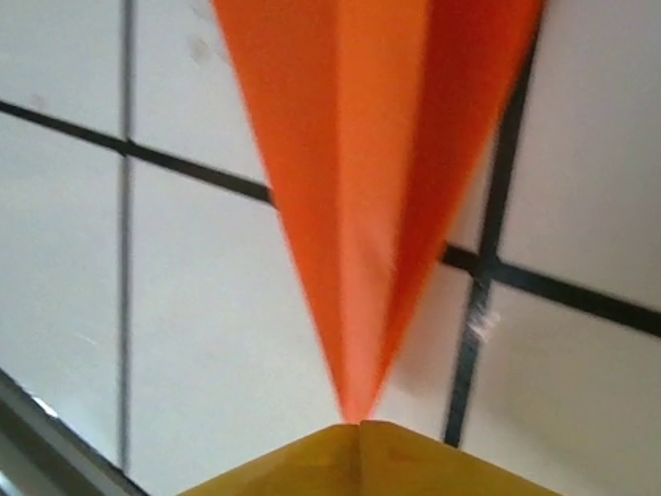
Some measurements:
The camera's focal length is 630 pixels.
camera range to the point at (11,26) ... 0.18m.
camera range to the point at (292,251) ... 0.11m.
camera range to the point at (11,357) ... 0.23m.
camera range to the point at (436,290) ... 0.11m.
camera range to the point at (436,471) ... 0.08m.
